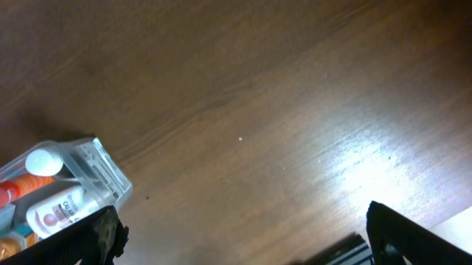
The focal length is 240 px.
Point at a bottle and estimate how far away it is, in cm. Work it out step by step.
Pixel: (15, 188)
Opposite edges: (19, 177), (27, 194)
Size in pixels = √((27 - 19)² + (194 - 177)²) = 19 px
Physical size ≈ 2.5 cm
Distance = focal length · physical size / size in pixels = 240 · 2.5 / 19 = 31.6 cm
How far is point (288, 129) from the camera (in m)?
0.379
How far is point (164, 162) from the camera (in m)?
0.386
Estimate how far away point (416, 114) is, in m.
0.378
